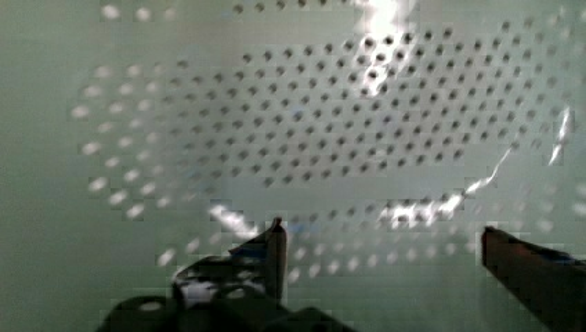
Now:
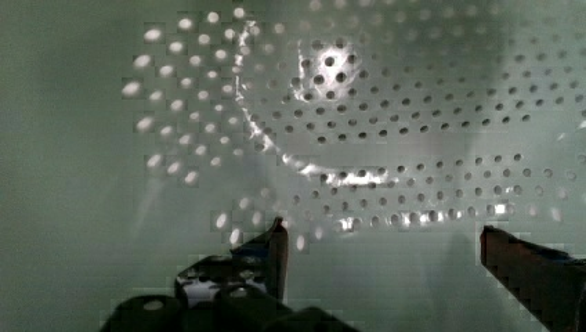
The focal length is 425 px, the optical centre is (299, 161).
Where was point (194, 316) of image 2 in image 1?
on the gripper
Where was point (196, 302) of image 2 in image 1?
on the gripper
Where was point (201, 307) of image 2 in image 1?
on the gripper
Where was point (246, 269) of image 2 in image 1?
on the gripper
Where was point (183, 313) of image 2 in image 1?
on the gripper
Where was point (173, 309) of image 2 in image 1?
on the gripper
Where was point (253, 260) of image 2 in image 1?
on the gripper
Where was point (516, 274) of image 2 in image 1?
on the gripper
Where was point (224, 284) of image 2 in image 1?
on the gripper
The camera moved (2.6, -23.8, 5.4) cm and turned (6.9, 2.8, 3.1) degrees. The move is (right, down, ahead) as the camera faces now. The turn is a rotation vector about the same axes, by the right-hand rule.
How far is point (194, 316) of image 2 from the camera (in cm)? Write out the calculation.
Match in image 1: it moves with the camera, so can't triangulate
Estimated depth ≈ 10.1 cm
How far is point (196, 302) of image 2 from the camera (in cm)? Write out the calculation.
Match in image 1: it moves with the camera, so can't triangulate
Estimated depth ≈ 10.5 cm
